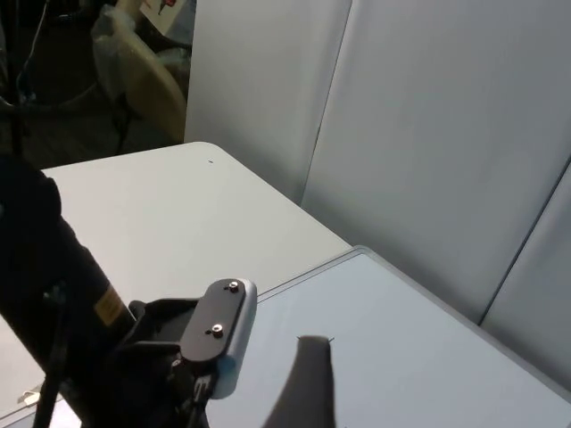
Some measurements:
Give the depth of the surface at (28, 389) relative to the camera. No need to be exact.
=> 0.57 m
What's the camera's distance to the surface at (550, 276)? No need to be exact.
=> 0.71 m
Estimate how far the surface at (28, 389) lies from the surface at (65, 41) in the physical scene. No need to be exact.
=> 3.30 m
depth from camera for the surface at (65, 41)
No need to be exact.
=> 3.38 m
Please report the distance between the lens and the surface at (48, 106). No need to be exact.
=> 2.73 m
For this image, determine the depth of the surface at (104, 352). No need to be exact.
=> 0.30 m
If you stretched a string from the surface at (104, 352) straight to the surface at (174, 20), how long would it be? No need to be exact.
=> 1.79 m
How far apart, point to point, are the surface at (48, 106) and the surface at (196, 61)? No need to be exact.
=> 1.85 m
